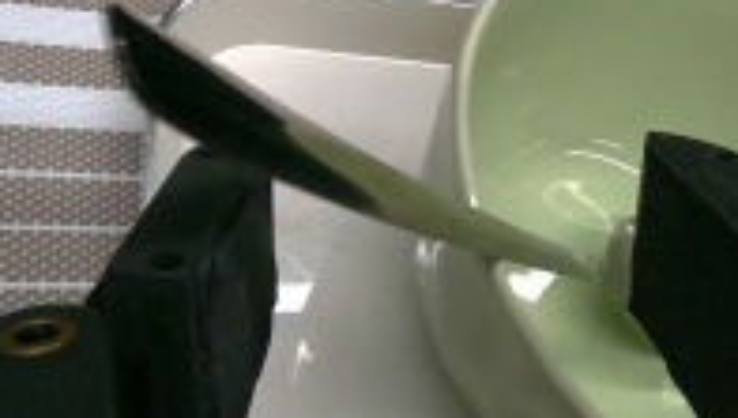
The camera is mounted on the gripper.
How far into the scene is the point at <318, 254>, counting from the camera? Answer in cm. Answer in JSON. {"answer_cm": 18.4}
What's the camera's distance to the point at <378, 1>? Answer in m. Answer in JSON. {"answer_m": 0.205}
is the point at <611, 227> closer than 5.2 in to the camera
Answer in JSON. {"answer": false}
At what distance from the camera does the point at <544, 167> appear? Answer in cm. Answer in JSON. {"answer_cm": 19.8}
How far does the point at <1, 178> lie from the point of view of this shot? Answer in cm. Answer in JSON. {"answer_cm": 17.3}
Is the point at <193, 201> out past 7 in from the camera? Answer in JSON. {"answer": false}
